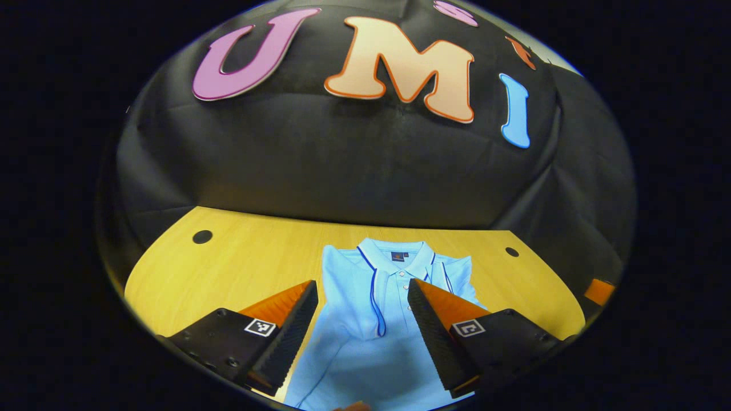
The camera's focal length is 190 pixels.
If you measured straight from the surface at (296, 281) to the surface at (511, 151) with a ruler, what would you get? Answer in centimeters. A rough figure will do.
approximately 61 cm

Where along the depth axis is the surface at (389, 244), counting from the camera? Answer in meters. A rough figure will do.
approximately 0.37 m

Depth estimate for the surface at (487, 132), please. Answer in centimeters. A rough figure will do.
approximately 33 cm

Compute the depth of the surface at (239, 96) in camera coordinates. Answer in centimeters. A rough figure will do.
approximately 23 cm

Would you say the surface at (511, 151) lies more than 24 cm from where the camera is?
yes

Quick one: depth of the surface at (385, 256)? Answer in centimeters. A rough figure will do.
approximately 33 cm

